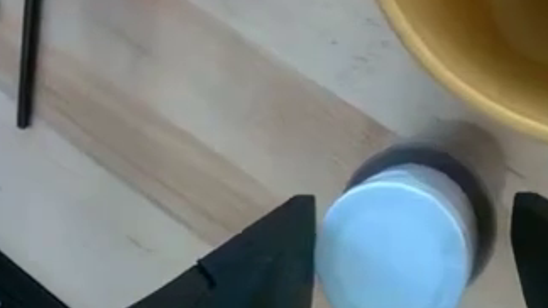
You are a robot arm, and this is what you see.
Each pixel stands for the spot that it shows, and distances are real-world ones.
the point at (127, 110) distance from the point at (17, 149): 58 millimetres
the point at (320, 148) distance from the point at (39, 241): 133 millimetres
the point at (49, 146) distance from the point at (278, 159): 102 millimetres
